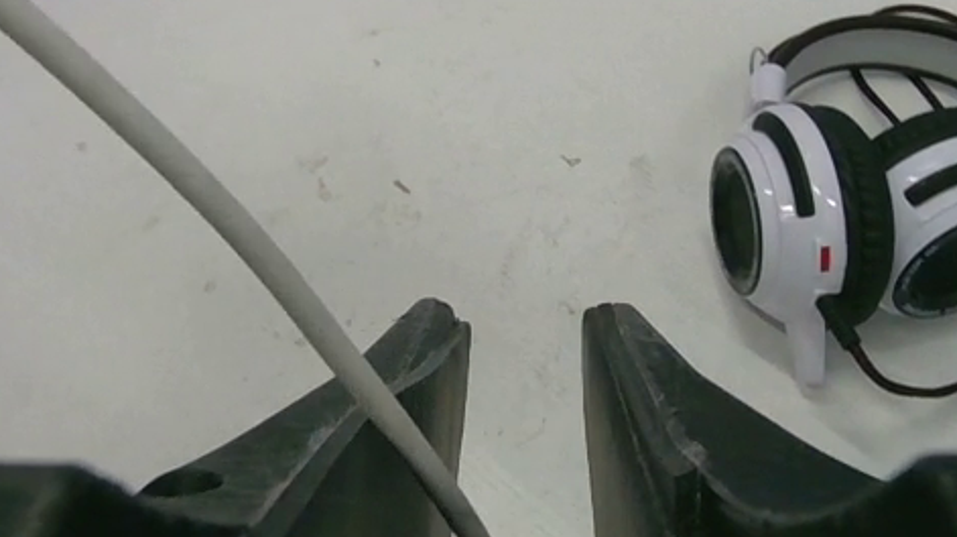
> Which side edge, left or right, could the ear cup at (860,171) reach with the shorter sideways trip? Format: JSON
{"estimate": "right"}
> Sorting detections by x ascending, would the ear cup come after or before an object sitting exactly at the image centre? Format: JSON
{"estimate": "after"}
